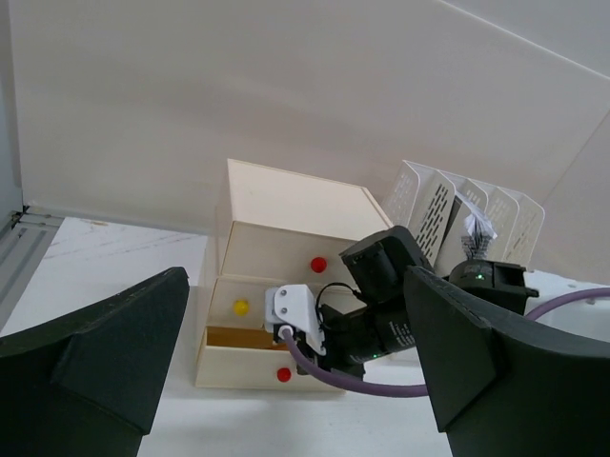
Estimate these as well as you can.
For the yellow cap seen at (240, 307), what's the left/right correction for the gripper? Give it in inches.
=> Roughly 3.0in to the left.
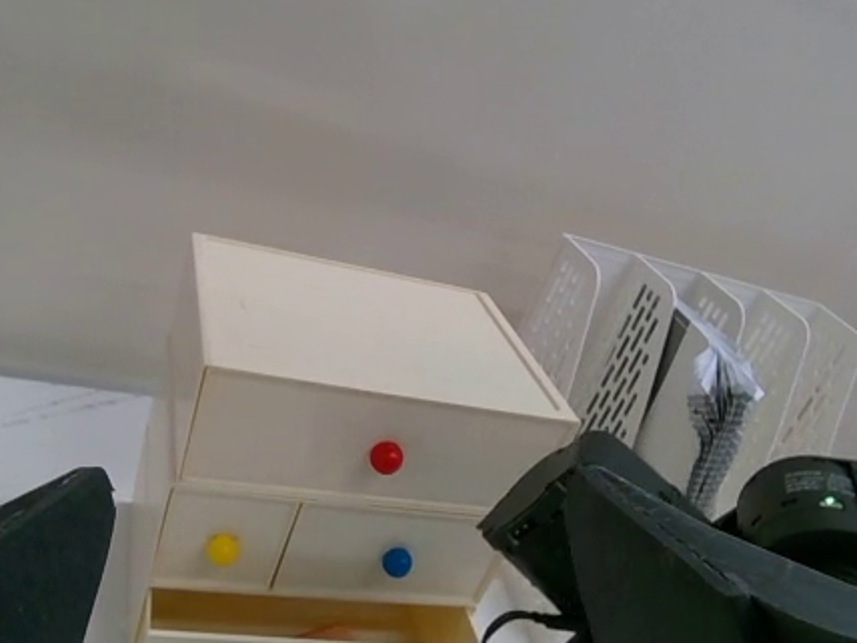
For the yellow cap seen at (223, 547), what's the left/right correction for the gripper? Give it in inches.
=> Roughly 3.0in to the left.
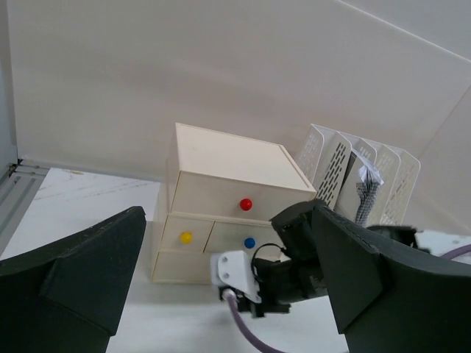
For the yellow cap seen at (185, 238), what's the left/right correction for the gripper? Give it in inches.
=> Roughly 3.0in to the left.
